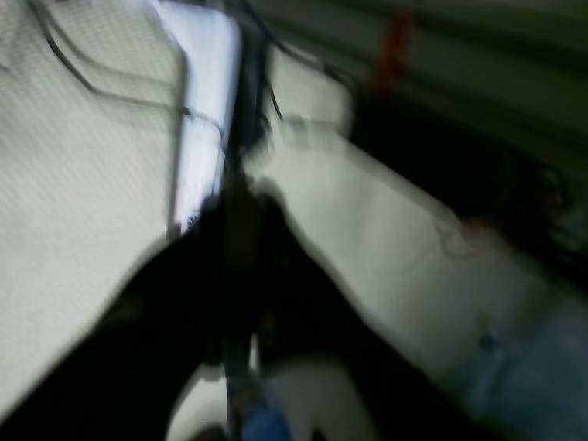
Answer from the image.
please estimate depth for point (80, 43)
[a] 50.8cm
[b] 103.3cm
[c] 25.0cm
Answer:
a
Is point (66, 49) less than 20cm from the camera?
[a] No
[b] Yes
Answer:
a
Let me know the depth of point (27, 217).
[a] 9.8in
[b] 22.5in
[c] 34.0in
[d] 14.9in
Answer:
b
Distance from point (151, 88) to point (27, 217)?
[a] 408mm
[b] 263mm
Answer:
b
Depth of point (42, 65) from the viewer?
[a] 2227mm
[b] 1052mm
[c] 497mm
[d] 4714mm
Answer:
c
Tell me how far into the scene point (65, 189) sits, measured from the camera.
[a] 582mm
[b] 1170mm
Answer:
a
